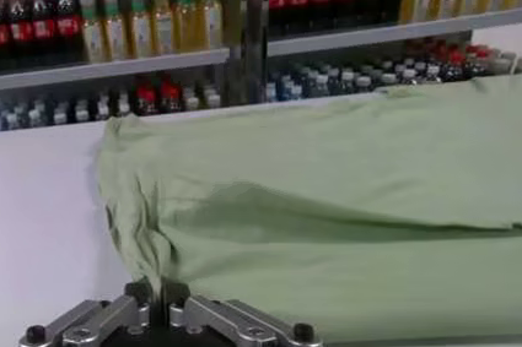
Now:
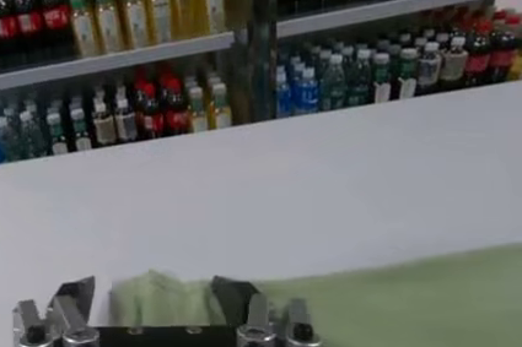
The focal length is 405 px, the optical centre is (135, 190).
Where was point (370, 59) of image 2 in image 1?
[353, 81]
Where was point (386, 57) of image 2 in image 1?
[368, 80]
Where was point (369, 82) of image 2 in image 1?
hidden
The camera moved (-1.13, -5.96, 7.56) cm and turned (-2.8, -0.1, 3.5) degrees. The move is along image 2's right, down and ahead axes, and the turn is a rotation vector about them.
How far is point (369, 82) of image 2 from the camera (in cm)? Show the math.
Match in image 1: hidden, so can't triangulate
Estimated depth ≈ 106.8 cm
